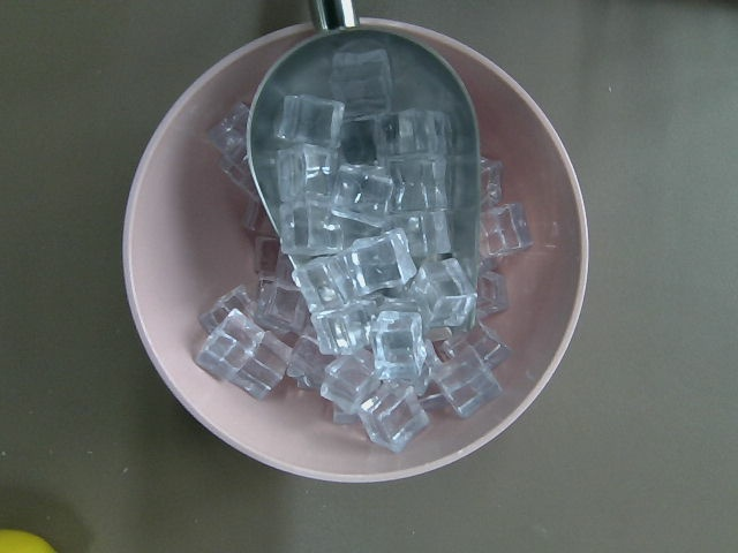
Input: the depth at the surface at column 107, row 220?
A) 570 mm
B) 322 mm
Output: B)
Input: What distance separates the surface at column 307, row 127 from the camera?
A) 241 mm
B) 127 mm
Output: A)
Input: What distance separates the surface at column 527, row 502 from the camera?
A) 330 mm
B) 653 mm
C) 464 mm
D) 235 mm
Output: A)
Input: The surface at column 467, row 403 is how far from the camera?
A) 122 mm
B) 254 mm
Output: B)
Input: Which is nearer to the camera, would you say: the surface at column 119, row 216 or the surface at column 351, row 302?
A) the surface at column 351, row 302
B) the surface at column 119, row 216
Output: A)
